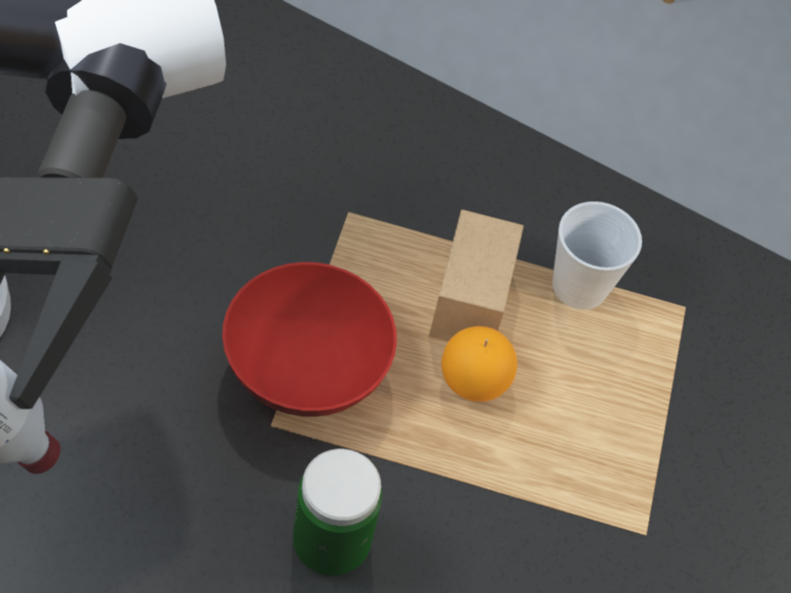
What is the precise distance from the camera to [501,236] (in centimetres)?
134.7

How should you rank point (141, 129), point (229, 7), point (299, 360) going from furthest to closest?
point (229, 7) > point (299, 360) > point (141, 129)

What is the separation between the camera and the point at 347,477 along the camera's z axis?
1136mm

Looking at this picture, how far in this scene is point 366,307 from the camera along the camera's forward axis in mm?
1327

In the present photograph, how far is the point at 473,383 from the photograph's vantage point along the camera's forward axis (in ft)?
4.202

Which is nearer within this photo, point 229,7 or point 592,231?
point 592,231

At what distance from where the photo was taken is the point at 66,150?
0.987 m

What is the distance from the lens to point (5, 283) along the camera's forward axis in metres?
1.306

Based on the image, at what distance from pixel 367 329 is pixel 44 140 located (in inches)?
16.31

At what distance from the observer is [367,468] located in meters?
1.143

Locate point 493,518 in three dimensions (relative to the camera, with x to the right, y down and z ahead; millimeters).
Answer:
(91, 206, 1263)

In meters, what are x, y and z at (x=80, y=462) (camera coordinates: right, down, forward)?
(-0.288, 0.152, 1.248)

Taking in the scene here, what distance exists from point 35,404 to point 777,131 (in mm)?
2087

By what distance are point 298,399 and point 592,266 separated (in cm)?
31.0

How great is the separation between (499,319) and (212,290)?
29.0cm

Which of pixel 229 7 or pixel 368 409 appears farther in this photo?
pixel 229 7

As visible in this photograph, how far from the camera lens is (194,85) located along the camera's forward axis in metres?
1.069
